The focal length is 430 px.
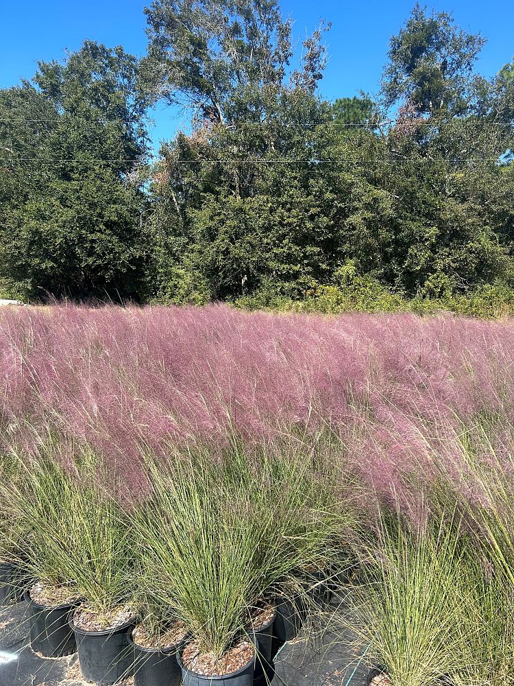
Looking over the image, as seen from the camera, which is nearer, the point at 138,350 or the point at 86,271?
the point at 138,350

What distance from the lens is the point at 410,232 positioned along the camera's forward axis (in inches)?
546

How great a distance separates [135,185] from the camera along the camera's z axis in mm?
19578

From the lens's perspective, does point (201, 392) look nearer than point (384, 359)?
Yes

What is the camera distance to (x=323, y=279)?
52.4ft

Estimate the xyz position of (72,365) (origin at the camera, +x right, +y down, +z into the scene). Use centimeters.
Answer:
(-148, 18, 345)

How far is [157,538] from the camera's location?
1.87m

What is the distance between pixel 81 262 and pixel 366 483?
704 inches

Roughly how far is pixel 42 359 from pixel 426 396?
2.92 metres

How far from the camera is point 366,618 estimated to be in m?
1.71

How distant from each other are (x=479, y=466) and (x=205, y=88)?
77.6ft

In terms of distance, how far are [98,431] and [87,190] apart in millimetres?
17400

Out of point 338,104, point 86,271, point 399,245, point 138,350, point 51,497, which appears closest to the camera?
point 51,497

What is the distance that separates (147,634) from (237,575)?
0.50 m

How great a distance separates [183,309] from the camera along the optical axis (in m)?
9.70

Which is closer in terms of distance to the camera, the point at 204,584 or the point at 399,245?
the point at 204,584

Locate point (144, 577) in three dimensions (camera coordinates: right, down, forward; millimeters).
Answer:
(-464, 966, 1769)

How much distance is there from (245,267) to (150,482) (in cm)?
1424

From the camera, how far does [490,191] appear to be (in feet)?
47.6

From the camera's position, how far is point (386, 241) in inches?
567

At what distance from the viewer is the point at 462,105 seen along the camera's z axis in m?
22.5

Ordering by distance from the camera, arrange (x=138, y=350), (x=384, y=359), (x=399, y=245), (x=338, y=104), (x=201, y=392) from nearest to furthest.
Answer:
1. (x=201, y=392)
2. (x=384, y=359)
3. (x=138, y=350)
4. (x=399, y=245)
5. (x=338, y=104)

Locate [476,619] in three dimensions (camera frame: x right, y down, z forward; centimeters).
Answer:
(77, 96, 150)
